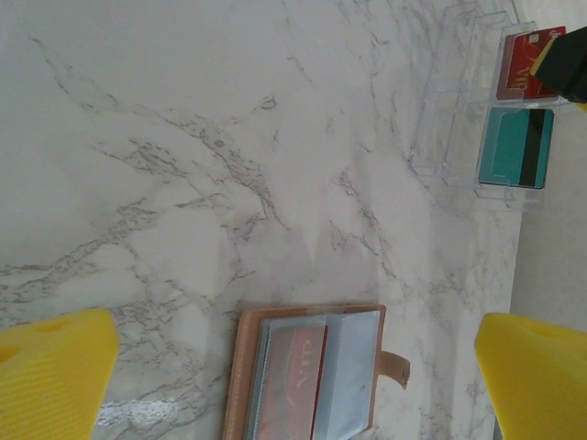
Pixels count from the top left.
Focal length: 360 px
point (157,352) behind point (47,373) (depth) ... 4 in
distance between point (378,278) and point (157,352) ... 8 in
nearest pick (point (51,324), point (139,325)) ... point (51,324)
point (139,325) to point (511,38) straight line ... 17 in
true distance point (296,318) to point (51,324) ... 6 in
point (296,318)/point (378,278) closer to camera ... point (296,318)
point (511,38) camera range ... 15 in
